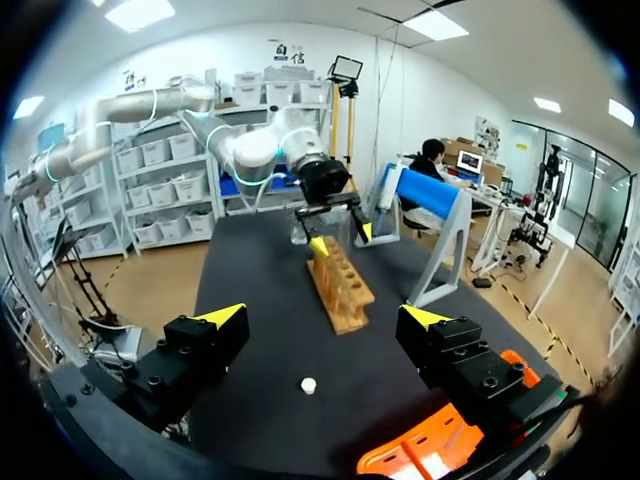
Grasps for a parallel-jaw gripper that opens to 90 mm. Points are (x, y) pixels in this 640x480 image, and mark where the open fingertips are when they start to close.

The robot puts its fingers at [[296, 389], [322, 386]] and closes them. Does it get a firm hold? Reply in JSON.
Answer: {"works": true}

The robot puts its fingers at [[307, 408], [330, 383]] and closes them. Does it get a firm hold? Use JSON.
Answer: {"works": false, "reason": "slips"}

